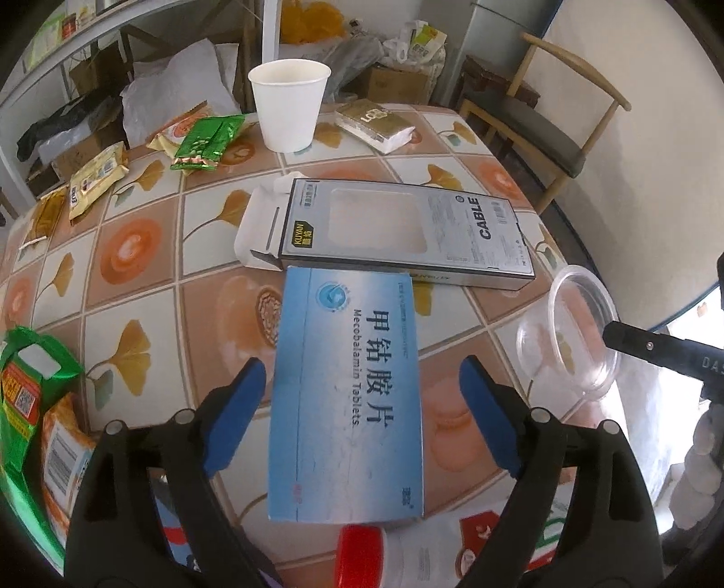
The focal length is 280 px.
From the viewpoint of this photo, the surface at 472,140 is 33.0 centimeters away.
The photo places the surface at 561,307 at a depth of 20.9 centimeters.
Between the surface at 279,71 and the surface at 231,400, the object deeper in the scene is the surface at 279,71.
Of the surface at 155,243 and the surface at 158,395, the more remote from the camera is the surface at 155,243.
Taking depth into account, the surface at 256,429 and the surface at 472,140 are 40.7 centimeters apart.
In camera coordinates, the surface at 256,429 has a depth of 13.2 centimeters.
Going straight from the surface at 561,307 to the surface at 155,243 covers 35.5 centimeters.
